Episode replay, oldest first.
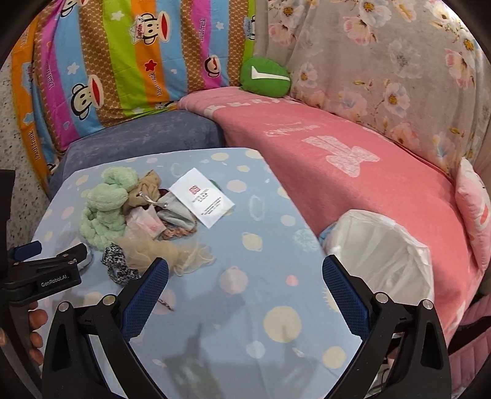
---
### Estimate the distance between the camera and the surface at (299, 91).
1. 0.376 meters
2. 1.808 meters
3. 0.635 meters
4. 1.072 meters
4

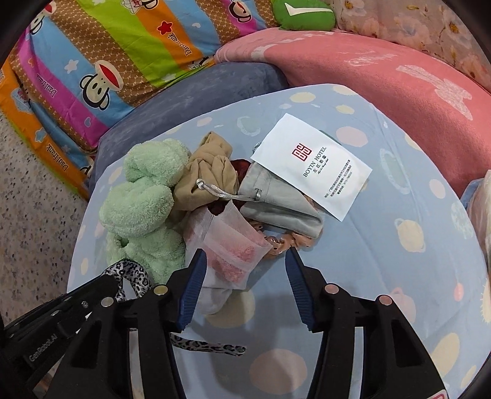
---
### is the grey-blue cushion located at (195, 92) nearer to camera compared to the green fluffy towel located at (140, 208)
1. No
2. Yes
1

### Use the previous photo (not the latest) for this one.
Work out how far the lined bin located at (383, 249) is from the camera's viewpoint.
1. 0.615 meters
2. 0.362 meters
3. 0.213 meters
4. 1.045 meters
2

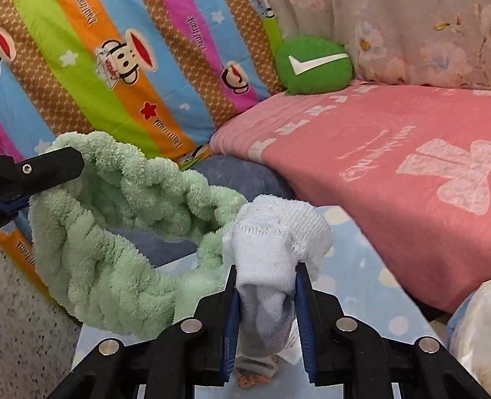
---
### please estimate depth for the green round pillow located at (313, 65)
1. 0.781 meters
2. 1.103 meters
2

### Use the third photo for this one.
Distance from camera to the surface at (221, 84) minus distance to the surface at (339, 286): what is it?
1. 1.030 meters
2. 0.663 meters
2

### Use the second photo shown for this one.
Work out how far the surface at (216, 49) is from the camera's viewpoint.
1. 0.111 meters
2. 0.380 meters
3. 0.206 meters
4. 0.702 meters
4

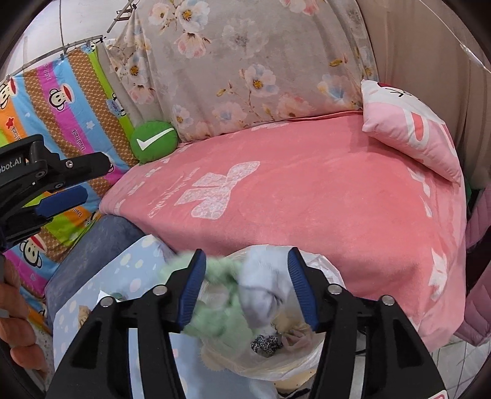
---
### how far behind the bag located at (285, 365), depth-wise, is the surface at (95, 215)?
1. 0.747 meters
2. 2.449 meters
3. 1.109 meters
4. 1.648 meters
1

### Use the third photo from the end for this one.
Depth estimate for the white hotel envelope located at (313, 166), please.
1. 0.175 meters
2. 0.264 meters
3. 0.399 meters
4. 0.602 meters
1

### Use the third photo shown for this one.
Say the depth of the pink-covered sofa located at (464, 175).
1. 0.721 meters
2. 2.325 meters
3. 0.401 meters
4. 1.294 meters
3

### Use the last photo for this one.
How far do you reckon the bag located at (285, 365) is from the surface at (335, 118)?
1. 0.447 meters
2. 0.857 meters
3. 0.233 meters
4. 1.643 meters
2

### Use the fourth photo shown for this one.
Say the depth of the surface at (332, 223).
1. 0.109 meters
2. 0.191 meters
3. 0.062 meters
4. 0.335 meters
4

